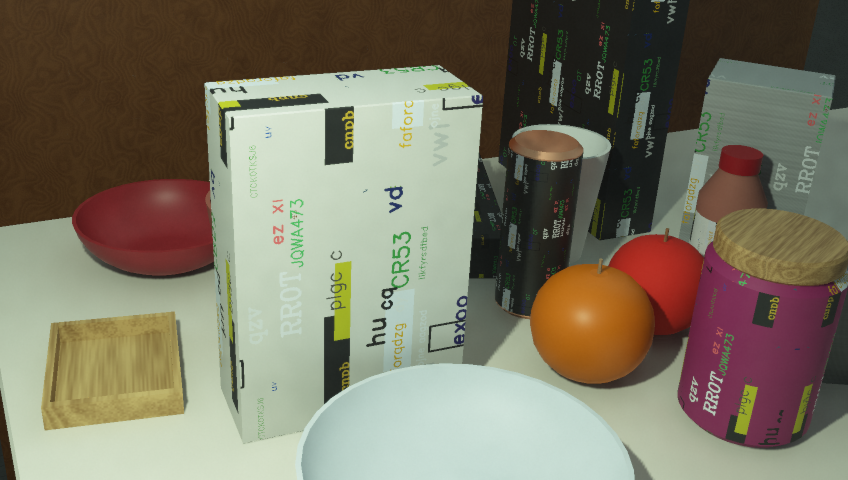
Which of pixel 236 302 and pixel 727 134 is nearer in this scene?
pixel 236 302

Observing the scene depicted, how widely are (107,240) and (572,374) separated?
1.292 ft

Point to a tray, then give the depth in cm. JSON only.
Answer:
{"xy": [112, 371], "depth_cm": 64.1}

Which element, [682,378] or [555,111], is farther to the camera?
[555,111]

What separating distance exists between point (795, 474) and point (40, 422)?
1.500 ft

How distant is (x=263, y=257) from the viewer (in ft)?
1.759

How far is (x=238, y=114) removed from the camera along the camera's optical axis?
498mm

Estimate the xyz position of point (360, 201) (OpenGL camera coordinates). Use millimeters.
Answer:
(-35, 21, -545)

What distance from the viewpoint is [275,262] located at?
1.774 feet

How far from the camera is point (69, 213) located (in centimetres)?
109.9

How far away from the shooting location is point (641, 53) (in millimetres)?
789

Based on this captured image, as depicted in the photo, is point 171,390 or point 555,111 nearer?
point 171,390

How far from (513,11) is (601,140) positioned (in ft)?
0.659

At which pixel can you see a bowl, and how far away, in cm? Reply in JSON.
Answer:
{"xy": [148, 226], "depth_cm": 82.3}

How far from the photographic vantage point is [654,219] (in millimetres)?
905

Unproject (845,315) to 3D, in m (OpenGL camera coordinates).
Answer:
(0.280, -0.050, -0.650)

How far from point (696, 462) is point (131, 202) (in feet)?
1.642

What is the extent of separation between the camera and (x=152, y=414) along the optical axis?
60.4cm

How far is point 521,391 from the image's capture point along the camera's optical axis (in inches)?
23.28
